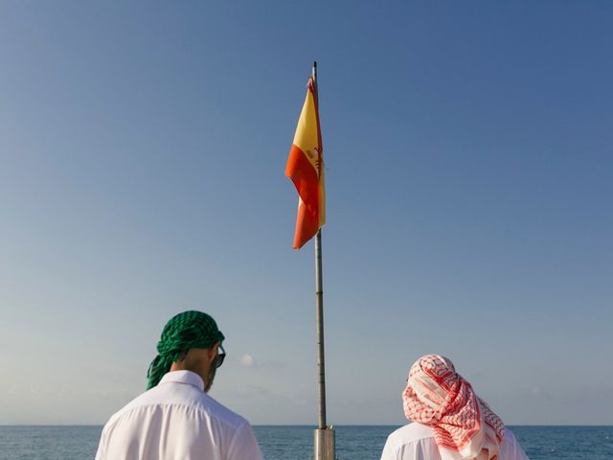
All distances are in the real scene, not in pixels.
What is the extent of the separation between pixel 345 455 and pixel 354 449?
844 centimetres

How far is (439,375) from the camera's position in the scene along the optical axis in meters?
2.96

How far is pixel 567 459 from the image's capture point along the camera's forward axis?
2317 inches

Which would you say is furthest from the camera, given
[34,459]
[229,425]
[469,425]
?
[34,459]

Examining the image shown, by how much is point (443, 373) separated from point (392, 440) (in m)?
0.39

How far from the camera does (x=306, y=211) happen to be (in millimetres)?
7996

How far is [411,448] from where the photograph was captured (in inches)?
115

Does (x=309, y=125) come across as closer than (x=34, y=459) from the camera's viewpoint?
Yes

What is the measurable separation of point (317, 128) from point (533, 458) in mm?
58885

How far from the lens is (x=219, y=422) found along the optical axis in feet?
7.65

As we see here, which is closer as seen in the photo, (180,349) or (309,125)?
(180,349)

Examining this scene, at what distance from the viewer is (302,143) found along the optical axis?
330 inches

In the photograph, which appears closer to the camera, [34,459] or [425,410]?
[425,410]

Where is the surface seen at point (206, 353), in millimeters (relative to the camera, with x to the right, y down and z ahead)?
(-410, 504, 2605)

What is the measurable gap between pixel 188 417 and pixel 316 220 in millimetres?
5674

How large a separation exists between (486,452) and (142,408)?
1550 mm

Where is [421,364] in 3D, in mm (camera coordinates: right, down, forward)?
(550, 641, 3033)

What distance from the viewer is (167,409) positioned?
2.40 meters

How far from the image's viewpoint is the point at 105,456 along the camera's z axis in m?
2.49

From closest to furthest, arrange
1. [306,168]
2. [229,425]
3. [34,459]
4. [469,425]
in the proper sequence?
[229,425] → [469,425] → [306,168] → [34,459]

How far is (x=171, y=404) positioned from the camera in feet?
7.88

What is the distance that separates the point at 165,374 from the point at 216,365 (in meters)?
0.21

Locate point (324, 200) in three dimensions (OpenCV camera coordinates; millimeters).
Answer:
(228, -376, 8203)
